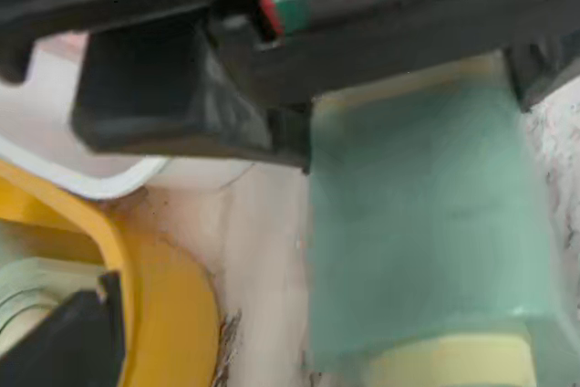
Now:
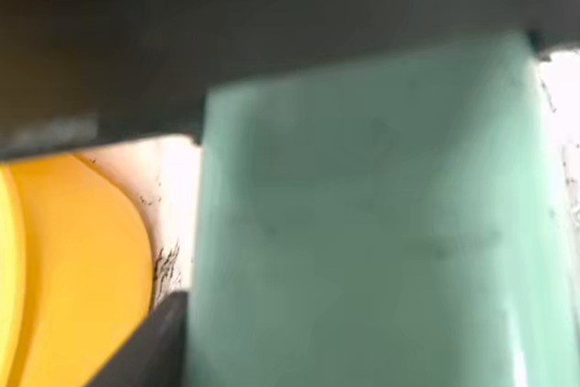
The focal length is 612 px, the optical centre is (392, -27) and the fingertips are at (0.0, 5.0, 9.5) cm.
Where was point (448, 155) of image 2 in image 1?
[468, 160]
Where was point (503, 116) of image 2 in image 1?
[505, 132]
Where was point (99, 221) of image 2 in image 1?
[181, 284]
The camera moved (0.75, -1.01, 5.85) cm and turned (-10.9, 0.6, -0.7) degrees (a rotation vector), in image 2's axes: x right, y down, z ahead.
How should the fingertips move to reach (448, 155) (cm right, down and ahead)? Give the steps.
In image 1: (468, 160)
Lens distortion: small
Corrected for the turn = (468, 160) rotated by (10.9, -0.6, 0.7) degrees = (457, 39)
Parallax in y = 39 - 155 = -116 px
Pixels from centre = 39 - (-27) = 66 px
Depth = (focal length * move down - pixels from centre * move ahead) / parallax = (612 * (-1.01) - 66 * 5.85) / (-116) = (-618.12 - 386.1) / (-116) = -1004.22 / (-116) = 8.7 cm
Right of the camera: about 0.8 cm
Down from the camera: about 2.4 cm
From the fingertips = (right, down, depth) - fingertips = (0.8, 2.4, 8.7) - (0.0, 5.0, 9.5) = (0.8, -2.6, -0.8) cm
Between the fingers? no
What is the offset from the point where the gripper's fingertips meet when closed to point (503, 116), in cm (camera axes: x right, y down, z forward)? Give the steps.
In image 1: (505, 132)
Lens distortion: small
Corrected for the turn = (505, 132) rotated by (10.9, -0.6, 0.7) degrees = (494, 13)
Parallax in y = 13 - 116 = -103 px
Pixels from centre = 13 - (-27) = 40 px
Depth = (focal length * move down - pixels from centre * move ahead) / parallax = (612 * (-1.01) - 40 * 5.85) / (-103) = (-618.12 - 234) / (-103) = -852.12 / (-103) = 8.3 cm
Right of the camera = (x - centre x) * depth / focal length = (503 - 392) * 8.3 / 612 = 1.5 cm
Down from the camera = (y - centre y) * depth / focal length = (116 - (-27)) * 8.3 / 612 = 1.9 cm
From the fingertips = (right, down, depth) - fingertips = (1.5, 1.9, 8.3) - (0.0, 5.0, 9.5) = (1.5, -3.1, -1.2) cm
Between the fingers? no
